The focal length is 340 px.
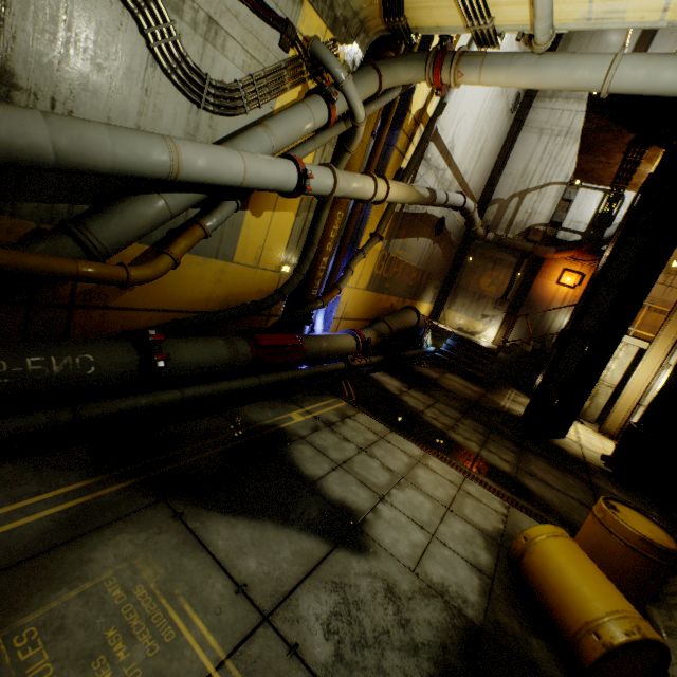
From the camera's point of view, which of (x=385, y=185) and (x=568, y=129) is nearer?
(x=385, y=185)

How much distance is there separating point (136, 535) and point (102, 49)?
205 inches

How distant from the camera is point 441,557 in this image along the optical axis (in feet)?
13.0

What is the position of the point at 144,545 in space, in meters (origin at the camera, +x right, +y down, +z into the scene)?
(-1.66, 1.77, 2.90)

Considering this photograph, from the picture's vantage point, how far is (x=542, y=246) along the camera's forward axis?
15094 mm

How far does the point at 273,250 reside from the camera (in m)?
7.29

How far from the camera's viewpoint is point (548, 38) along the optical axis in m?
5.22

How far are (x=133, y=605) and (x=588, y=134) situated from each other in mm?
13399

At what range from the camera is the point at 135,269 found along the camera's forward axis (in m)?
4.21

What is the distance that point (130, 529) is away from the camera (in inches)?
118

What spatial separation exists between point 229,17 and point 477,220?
11744 millimetres

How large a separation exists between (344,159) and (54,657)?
26.6 feet

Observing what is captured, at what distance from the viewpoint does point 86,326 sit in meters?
4.97

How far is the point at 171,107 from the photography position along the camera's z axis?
468cm

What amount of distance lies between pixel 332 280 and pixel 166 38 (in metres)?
6.17

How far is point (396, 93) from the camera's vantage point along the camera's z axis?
7734 mm

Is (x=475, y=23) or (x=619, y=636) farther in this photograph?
(x=475, y=23)

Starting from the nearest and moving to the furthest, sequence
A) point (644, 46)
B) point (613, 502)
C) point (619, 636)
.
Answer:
point (619, 636) → point (613, 502) → point (644, 46)

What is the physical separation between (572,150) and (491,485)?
1611 centimetres

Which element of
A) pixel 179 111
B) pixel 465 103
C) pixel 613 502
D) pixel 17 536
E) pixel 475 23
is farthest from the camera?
pixel 465 103

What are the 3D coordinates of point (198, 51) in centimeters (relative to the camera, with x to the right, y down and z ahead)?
(-192, -394, 465)

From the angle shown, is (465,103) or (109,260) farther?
(465,103)

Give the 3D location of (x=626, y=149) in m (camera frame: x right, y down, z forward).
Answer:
(8.10, -5.30, 9.51)
